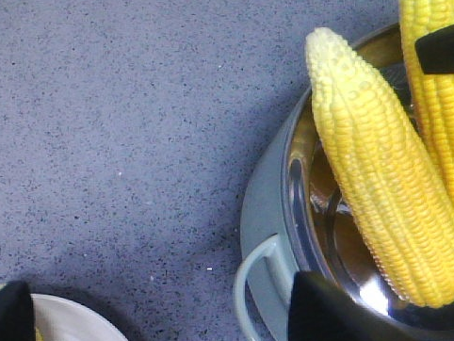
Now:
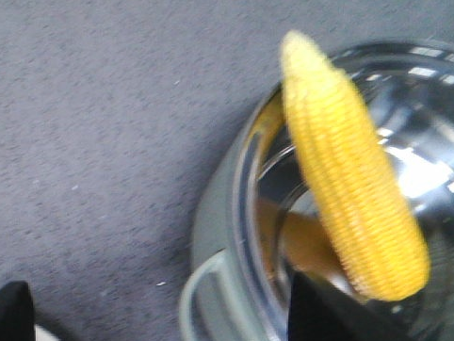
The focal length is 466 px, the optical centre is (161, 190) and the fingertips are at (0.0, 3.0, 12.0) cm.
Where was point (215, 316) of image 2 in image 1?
[269, 301]
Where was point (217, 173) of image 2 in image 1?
[265, 158]
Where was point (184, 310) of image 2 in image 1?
[238, 297]
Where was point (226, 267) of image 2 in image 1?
[280, 252]
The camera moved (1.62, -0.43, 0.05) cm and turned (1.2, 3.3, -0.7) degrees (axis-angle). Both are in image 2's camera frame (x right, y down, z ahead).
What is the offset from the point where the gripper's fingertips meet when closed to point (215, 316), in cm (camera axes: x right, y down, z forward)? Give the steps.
Match in image 1: (269, 301)
Lens distortion: small
With the camera's turn undone = (269, 301) rotated by (-1.2, -3.3, 0.7) degrees = (240, 311)
Disparity in x = 240 − 215 = 25 px
Pixels from centre = 240 − 161 = 79 px
Depth = (focal length × move right − pixels from centre × move ahead) / disparity = (466 × 1.62 − 79 × 0.05) / 25 = (754.92 − 3.95) / 25 = 750.97 / 25 = 30.0 cm
Right of the camera = (x − centre x) × depth / focal length = (215 − 161) × 30.0 / 466 = 3.5 cm
Down from the camera = (y − centre y) × depth / focal length = (316 − 190) × 30.0 / 466 = 8.1 cm
From the fingertips = (right, down, depth) − fingertips = (3.5, 8.1, 30.0) − (0.0, 3.0, 12.0) = (3.5, 5.1, 18.0) cm
Between the fingers? no
